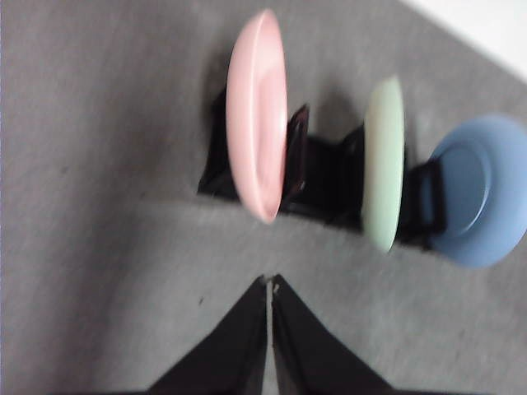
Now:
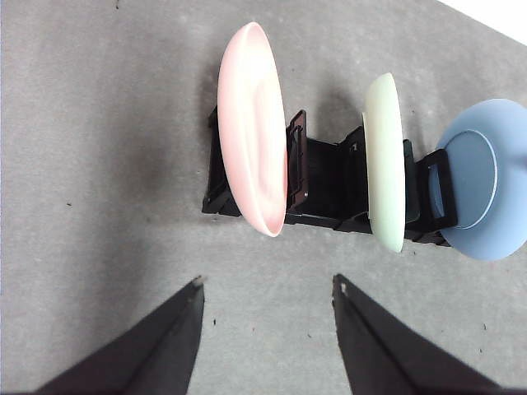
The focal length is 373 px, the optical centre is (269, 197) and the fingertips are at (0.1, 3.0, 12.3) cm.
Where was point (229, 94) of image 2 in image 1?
[239, 80]
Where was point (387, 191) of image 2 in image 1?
[383, 189]
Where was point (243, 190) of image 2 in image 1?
[245, 169]
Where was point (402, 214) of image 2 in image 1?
[395, 215]
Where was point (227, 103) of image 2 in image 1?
[236, 89]
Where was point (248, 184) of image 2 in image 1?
[250, 164]
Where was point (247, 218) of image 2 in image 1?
[244, 201]
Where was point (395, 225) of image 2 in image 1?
[388, 225]
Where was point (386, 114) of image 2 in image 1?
[389, 115]
